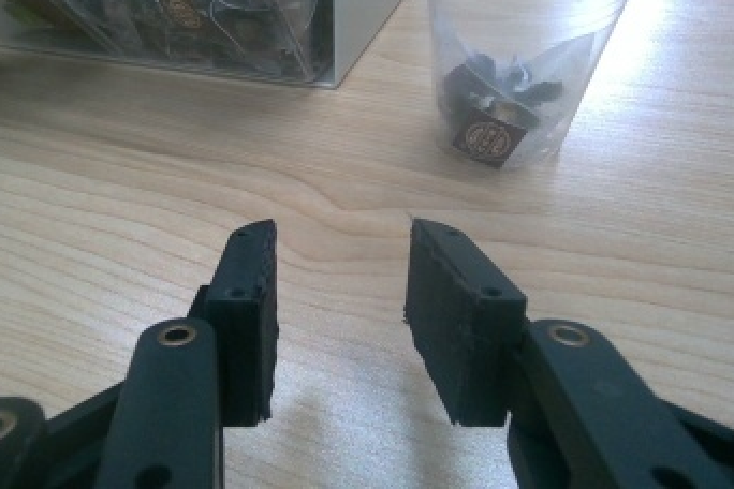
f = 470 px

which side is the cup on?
right
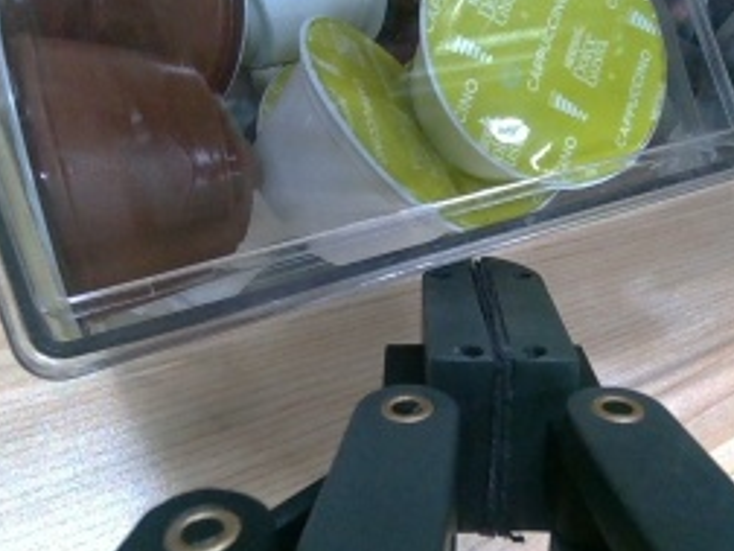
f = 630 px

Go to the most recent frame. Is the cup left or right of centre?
left
